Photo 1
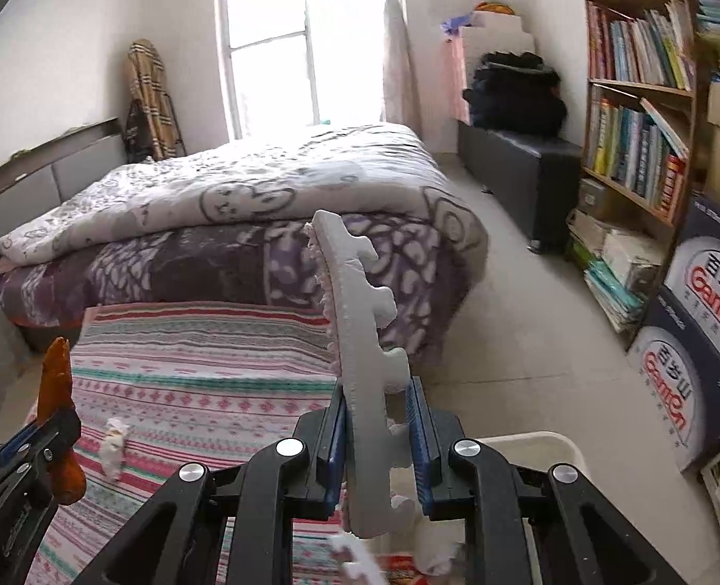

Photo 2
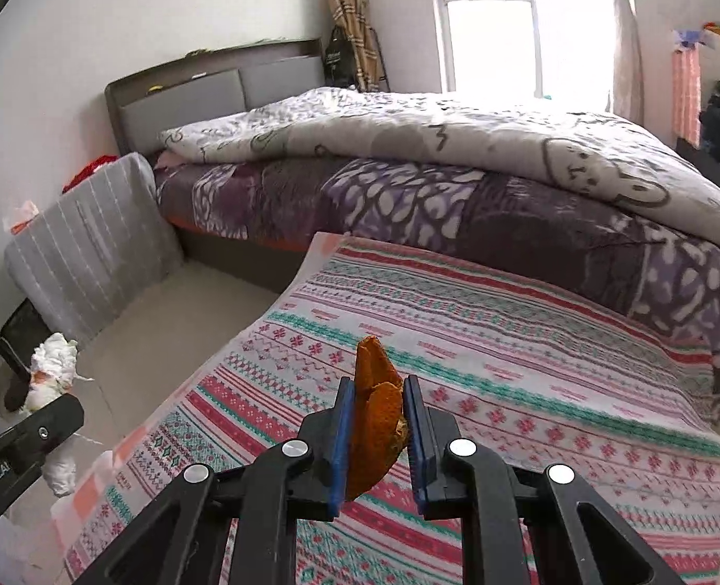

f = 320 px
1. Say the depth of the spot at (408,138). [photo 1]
Approximately 1.112 metres
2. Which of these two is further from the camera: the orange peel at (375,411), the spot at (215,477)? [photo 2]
The orange peel at (375,411)
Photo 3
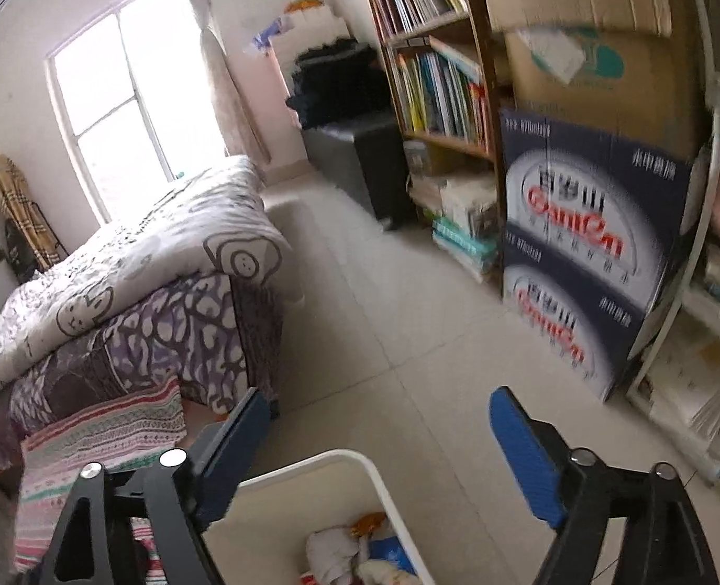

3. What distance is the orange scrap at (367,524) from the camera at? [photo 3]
Approximately 0.389 metres
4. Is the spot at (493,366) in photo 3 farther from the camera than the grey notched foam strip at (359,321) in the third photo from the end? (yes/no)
Yes
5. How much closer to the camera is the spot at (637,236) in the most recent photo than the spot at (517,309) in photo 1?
0.520 metres
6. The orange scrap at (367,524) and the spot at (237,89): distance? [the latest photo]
Approximately 2.466 metres
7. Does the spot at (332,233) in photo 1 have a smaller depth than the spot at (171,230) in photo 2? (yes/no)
Yes
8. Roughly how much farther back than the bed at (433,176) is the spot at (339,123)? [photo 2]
Approximately 0.144 metres
